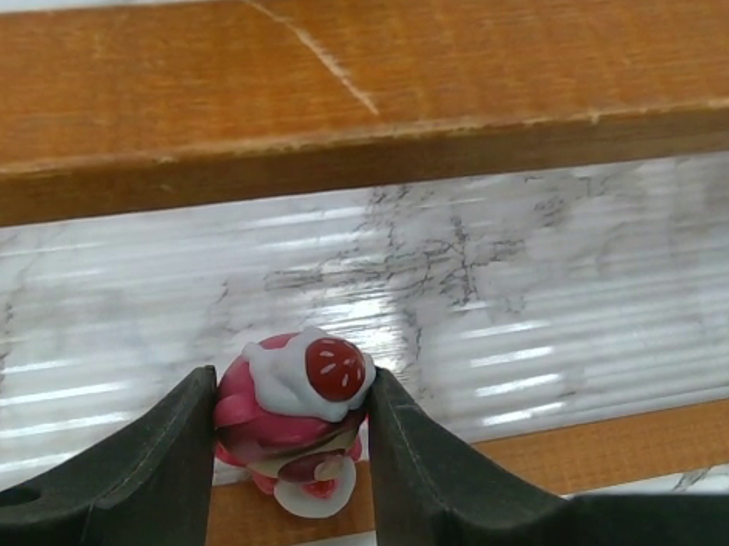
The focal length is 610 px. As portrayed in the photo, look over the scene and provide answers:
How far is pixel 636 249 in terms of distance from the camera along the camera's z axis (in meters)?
0.247

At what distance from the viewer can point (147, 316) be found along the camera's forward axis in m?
0.207

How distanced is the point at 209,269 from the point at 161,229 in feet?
0.078

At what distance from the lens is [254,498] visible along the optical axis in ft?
0.546

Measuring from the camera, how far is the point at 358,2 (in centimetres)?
6.5

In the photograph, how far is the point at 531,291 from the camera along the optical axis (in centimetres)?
23.3

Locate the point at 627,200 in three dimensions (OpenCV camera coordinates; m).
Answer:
(0.106, -0.029, 0.254)

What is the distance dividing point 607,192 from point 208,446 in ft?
0.694

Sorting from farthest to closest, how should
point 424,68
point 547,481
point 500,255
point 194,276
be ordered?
point 500,255, point 194,276, point 547,481, point 424,68

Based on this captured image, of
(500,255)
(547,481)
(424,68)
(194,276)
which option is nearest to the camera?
(424,68)

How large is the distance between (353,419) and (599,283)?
0.163 m

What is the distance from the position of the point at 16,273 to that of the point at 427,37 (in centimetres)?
19.2

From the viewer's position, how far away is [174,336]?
206mm

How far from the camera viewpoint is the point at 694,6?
0.071 metres

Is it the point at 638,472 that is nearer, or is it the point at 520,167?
the point at 520,167

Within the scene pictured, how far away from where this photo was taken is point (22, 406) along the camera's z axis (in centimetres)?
18.9

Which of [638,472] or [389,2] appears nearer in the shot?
[389,2]

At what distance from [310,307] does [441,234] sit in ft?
0.193

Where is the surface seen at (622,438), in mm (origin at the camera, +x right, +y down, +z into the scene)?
(81, 52, 192)

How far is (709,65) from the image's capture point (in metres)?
0.068

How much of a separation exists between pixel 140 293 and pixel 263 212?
5.4 cm

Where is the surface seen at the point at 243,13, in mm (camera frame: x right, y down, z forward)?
(-12, -26, 62)

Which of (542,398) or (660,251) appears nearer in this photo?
(542,398)
